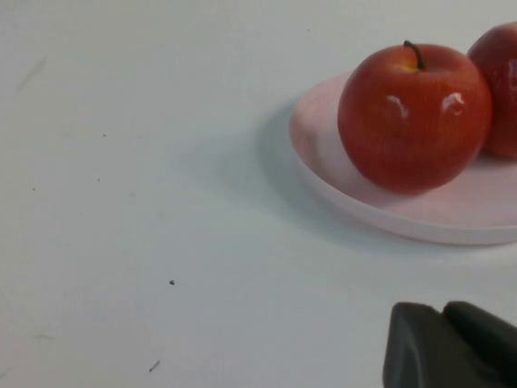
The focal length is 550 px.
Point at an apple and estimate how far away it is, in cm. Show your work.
Position in the image: (416, 102)
Endpoints: (362, 63), (466, 166)
Apparent size = sqrt((466 - 362)**2 + (166 - 63)**2) = 146 px
True size ~ 7.9 cm
Distance = focal length * true size / apparent size = 550 * 7.9 / 146 = 29.8 cm
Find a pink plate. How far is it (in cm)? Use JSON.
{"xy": [473, 210], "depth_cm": 31.8}
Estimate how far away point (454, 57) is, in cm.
29.8
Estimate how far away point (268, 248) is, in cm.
30.3
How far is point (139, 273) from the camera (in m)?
0.291
